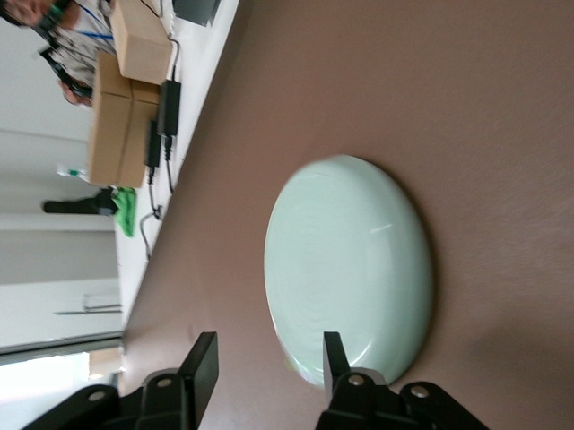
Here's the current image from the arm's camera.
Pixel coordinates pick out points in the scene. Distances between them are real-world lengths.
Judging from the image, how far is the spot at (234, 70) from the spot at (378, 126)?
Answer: 11.3 inches
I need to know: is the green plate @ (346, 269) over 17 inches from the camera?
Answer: no
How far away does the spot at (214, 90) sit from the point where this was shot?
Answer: 20.6 inches
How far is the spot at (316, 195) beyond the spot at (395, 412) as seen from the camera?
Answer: 6.4 inches
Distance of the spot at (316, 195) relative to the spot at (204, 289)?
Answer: 12.7 inches
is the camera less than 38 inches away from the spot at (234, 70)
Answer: yes
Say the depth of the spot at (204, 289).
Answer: 20.7 inches
